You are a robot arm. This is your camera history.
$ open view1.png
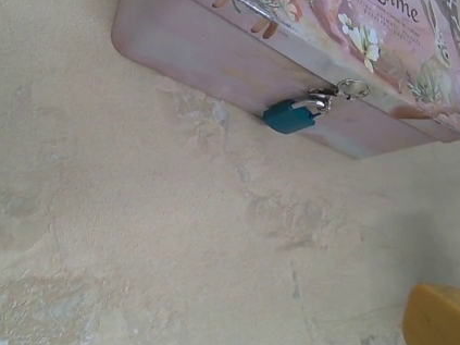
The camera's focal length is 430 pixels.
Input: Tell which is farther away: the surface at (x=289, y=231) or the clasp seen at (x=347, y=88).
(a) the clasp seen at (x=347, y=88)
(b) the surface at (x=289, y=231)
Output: b
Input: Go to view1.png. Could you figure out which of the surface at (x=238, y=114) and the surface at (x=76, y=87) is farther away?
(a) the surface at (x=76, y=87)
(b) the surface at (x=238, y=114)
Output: b
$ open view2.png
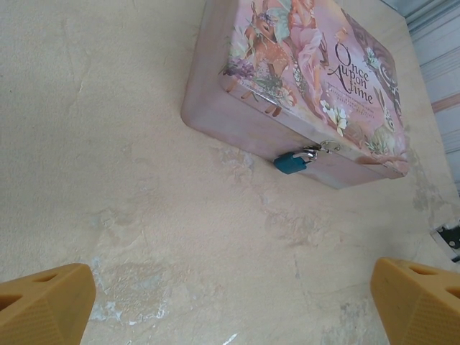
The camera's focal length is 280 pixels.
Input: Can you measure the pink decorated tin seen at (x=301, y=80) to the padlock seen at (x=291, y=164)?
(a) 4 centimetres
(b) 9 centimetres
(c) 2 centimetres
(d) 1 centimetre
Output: b
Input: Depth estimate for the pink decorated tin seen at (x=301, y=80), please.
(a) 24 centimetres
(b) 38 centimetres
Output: a
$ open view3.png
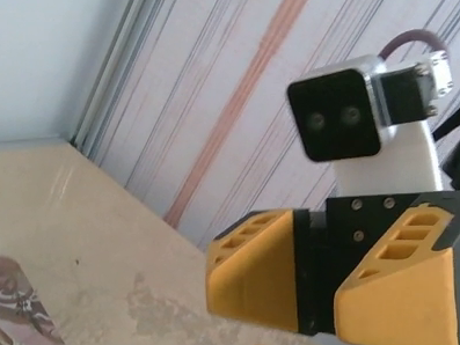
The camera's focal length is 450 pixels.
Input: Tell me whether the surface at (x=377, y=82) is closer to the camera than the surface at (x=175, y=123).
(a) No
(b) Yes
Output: b
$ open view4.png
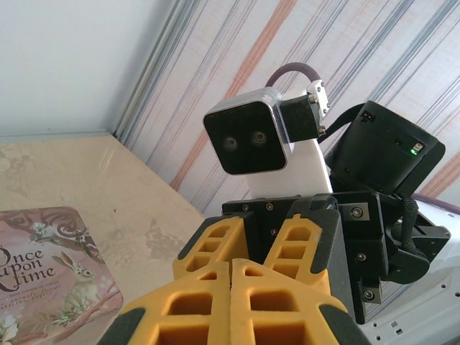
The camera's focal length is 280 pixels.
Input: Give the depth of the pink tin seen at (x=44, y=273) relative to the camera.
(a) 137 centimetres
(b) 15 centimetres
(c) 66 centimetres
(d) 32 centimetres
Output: d
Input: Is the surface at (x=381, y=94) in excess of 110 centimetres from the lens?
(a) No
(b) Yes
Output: a
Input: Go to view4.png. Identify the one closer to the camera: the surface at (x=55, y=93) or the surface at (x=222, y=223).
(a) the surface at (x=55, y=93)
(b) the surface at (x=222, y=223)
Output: b
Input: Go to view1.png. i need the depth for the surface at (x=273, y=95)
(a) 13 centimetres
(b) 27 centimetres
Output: b
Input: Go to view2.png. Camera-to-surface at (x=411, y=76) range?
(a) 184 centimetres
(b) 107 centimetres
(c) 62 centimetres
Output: c
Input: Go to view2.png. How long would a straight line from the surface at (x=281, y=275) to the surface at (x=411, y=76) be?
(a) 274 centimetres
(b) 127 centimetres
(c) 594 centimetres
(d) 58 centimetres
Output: d
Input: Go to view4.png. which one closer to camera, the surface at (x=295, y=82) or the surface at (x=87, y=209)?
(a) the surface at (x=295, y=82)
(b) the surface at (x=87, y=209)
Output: b
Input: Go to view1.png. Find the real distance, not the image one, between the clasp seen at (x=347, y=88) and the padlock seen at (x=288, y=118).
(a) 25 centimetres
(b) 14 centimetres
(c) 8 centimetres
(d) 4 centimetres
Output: d
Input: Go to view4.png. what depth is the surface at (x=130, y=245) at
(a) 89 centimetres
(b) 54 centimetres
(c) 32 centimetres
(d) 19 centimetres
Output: b
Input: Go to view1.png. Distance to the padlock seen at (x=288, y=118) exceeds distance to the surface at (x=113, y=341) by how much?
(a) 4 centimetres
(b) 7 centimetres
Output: b
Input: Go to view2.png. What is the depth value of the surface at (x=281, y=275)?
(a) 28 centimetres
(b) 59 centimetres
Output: a
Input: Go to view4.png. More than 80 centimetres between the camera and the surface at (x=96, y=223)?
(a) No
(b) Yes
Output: a
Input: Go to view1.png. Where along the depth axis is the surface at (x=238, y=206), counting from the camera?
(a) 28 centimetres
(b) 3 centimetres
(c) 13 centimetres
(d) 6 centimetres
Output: a
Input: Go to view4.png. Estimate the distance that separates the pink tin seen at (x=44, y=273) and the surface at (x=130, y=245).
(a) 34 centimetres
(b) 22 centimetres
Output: b
